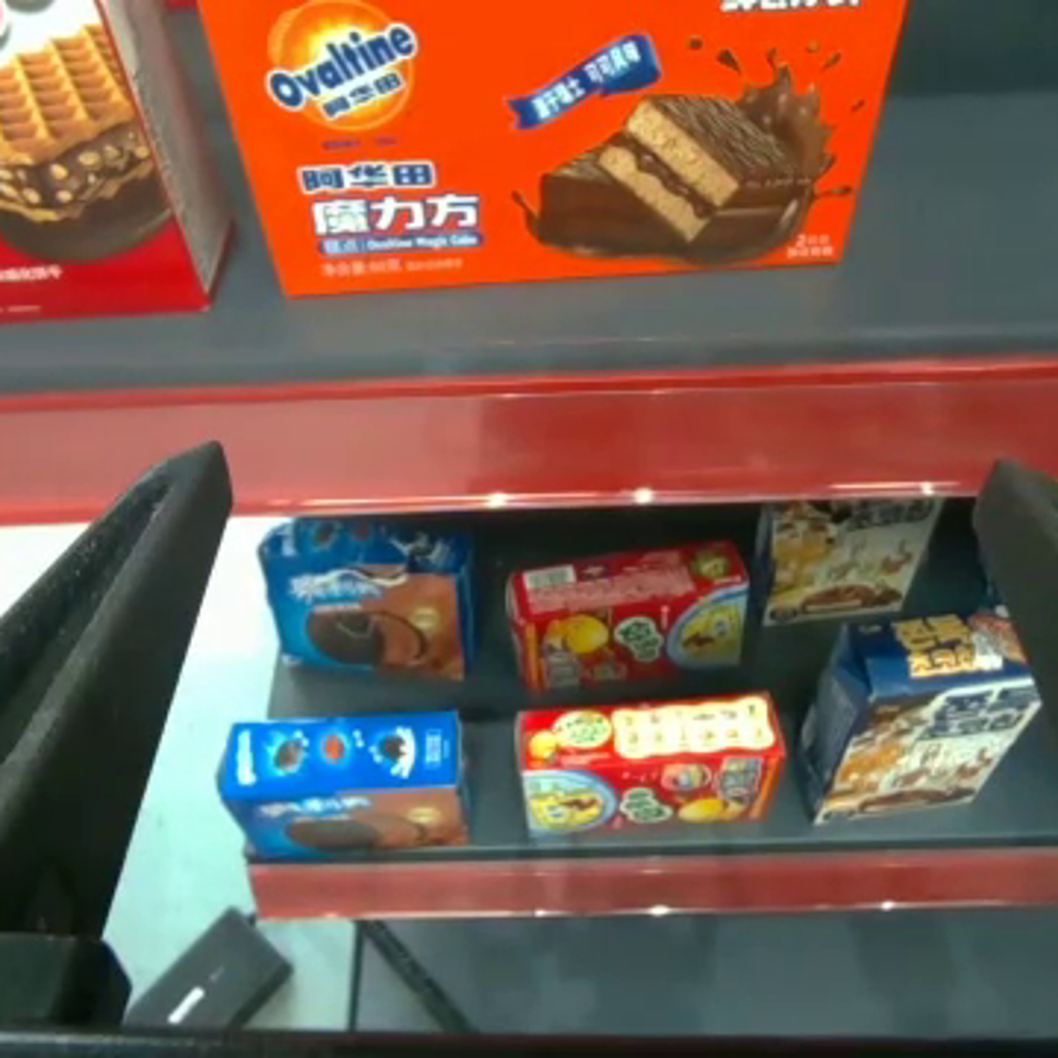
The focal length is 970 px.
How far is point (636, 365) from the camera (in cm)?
25.8
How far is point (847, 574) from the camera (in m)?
0.576
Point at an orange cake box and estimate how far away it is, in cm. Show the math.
Location: (627, 136)
Endpoints: (242, 148), (868, 148)
Size in pixels = 868 - 242 = 626 px
True size: about 15.8 cm
Distance = focal length * true size / size in pixels = 970 * 15.8 / 626 = 24.5 cm
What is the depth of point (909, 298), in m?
0.260
